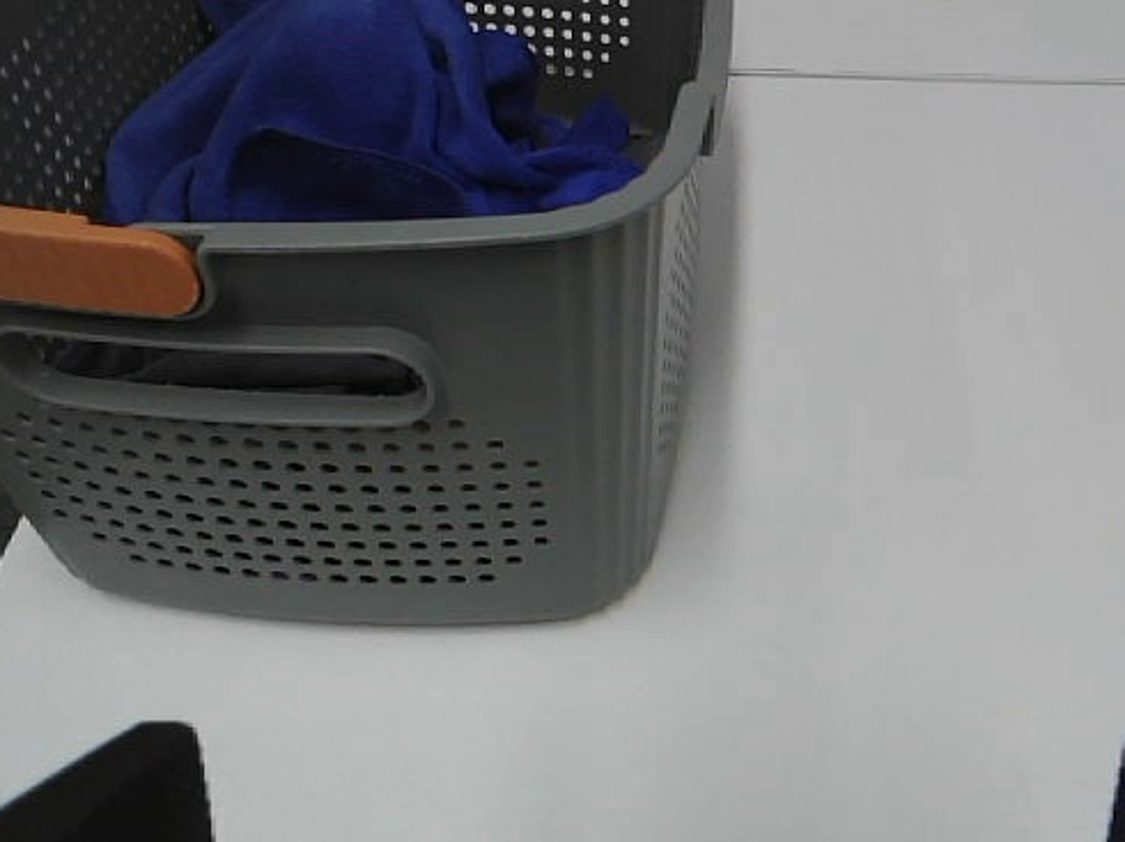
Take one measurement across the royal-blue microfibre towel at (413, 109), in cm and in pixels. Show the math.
Real size: about 22.1 cm
Opposite edges: (131, 112), (610, 107)
Size in pixels = sqrt((610 - 131)^2 + (112 - 107)^2) = 479 px
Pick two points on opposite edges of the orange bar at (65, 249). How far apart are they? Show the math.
Real size: about 2.5 cm
Opposite edges: (59, 309), (70, 213)
Size in pixels = sqrt((70 - 59)^2 + (309 - 213)^2) = 97 px
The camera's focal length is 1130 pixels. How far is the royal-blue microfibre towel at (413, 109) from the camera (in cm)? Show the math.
Distance from the camera = focal length * real size / size in pixels = 1130 * 22.1 / 479 = 52.1 cm
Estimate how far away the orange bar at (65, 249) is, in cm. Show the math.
Distance from the camera = focal length * real size / size in pixels = 1130 * 2.5 / 97 = 29.1 cm
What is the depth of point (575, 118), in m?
0.632
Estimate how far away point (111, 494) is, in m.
0.369
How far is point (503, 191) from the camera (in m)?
0.488
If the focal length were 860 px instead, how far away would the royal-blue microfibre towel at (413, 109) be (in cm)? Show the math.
Distance from the camera = focal length * real size / size in pixels = 860 * 22.1 / 479 = 39.7 cm
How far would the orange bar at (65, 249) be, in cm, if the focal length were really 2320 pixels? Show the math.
Distance from the camera = focal length * real size / size in pixels = 2320 * 2.5 / 97 = 59.8 cm
